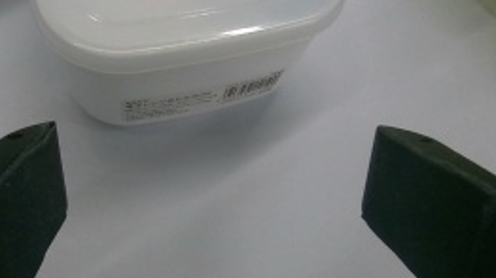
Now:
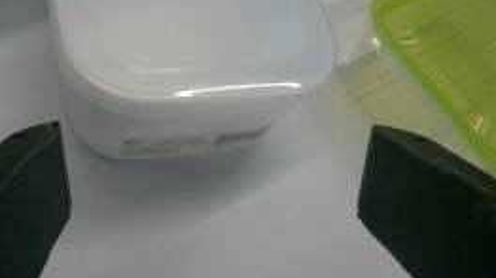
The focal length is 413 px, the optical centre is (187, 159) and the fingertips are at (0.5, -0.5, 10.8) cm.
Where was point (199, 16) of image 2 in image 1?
out of view
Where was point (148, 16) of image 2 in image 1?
out of view
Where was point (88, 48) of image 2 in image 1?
[66, 8]
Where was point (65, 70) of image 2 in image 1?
[47, 38]
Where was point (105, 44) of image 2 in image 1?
[84, 2]
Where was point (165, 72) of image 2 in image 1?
[154, 23]
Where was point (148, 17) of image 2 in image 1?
out of view
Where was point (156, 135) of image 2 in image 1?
[156, 94]
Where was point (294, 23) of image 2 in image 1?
out of view
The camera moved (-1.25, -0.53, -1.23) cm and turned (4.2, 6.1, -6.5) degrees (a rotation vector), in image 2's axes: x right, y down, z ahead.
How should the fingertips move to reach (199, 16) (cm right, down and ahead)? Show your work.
Match in image 1: out of view, so can't triangulate
Depth ≈ 15.8 cm
Right of the camera = (x − centre x) × depth ÷ focal length = (199 − 187) × 15.8 ÷ 413 = 0.5 cm
Down from the camera = (y − centre y) × depth ÷ focal length = (16 − 159) × 15.8 ÷ 413 = -5.5 cm
Offset = (right, down, depth) − fingertips = (0.5, -5.5, 15.8) − (0.5, -0.5, 10.8) = (0.0, -5.0, 5.0) cm
Would the fingertips close on that exact spot? no
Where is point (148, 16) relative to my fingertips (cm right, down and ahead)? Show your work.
Match in image 1: out of view, so can't triangulate
Depth ≈ 15.3 cm
Right of the camera = (x − centre x) × depth ÷ focal length = (148 − 187) × 15.3 ÷ 413 = -1.4 cm
Down from the camera = (y − centre y) × depth ÷ focal length = (16 − 159) × 15.3 ÷ 413 = -5.3 cm
Offset = (right, down, depth) − fingertips = (-1.4, -5.3, 15.3) − (0.5, -0.5, 10.8) = (-1.9, -4.8, 4.5) cm
Would the fingertips close on that exact spot? no
